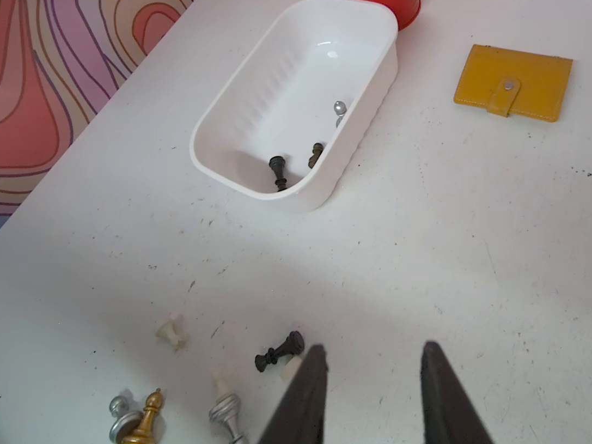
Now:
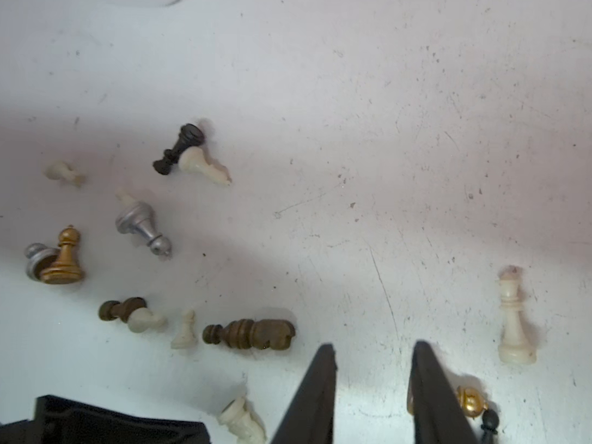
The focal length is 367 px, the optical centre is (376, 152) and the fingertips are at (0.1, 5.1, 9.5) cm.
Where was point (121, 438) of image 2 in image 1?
out of view
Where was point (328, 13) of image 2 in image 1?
[434, 269]
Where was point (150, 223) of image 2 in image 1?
[235, 418]
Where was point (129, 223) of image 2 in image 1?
[221, 418]
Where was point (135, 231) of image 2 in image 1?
[223, 425]
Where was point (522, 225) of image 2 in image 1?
out of view
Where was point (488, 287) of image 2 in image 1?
out of view
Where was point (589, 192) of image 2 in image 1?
out of view
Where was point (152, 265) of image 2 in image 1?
out of view
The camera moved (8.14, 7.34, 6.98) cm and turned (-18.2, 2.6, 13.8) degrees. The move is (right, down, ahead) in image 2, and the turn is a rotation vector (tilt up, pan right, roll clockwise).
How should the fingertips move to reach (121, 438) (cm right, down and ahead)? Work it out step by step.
Match in image 1: out of view, so can't triangulate
Depth ≈ 18.5 cm
Right of the camera ≈ -12.9 cm
Down from the camera ≈ 13.5 cm
Offset = (right, down, depth) - fingertips = (-12.9, 13.5, 18.5) - (0.1, 5.1, 9.5) = (-13.0, 8.4, 9.0) cm
Is that point where the fingertips would close? no
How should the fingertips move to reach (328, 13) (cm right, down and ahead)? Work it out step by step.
Match in image 1: (434, 269)
Lens distortion: small, but non-square pixels can throw off triangulation
Depth ≈ 27.1 cm
Right of the camera ≈ -3.5 cm
Down from the camera ≈ -9.6 cm
Offset = (right, down, depth) - fingertips = (-3.5, -9.6, 27.1) - (0.1, 5.1, 9.5) = (-3.6, -14.7, 17.6) cm
Is that point where the fingertips would close? no
